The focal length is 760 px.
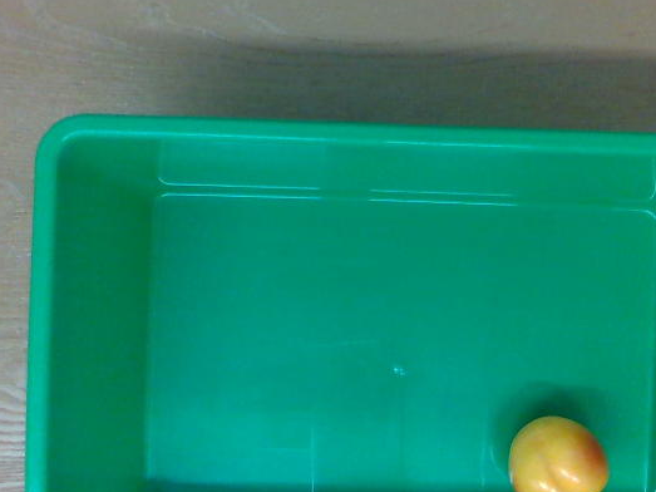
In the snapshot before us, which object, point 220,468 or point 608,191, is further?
point 220,468

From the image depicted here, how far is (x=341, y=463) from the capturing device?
0.522m

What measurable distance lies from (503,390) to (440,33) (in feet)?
0.812

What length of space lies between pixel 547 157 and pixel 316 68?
0.187 metres

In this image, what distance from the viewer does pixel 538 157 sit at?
0.403 m

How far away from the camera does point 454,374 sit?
20.58 inches

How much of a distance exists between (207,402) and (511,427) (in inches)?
8.16

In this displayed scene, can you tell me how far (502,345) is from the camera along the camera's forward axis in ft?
1.714

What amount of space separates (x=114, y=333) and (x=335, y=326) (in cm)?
14.4

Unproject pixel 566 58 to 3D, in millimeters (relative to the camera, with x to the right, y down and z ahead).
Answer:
(162, -128, 521)

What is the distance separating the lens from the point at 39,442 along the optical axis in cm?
39.8

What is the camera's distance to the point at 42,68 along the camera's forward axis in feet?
1.713

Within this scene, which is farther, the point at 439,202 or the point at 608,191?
the point at 439,202

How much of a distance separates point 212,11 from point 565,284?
302mm

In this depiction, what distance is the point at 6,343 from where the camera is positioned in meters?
0.526

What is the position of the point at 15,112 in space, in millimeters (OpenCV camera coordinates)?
(-209, -90, 523)

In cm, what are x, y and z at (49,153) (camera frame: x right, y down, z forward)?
(-14.3, -4.7, 39.9)

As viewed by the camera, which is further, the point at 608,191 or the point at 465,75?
the point at 465,75

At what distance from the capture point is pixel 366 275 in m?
0.520

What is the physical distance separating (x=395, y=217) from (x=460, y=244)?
0.048 metres

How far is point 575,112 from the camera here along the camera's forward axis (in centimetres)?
52.3
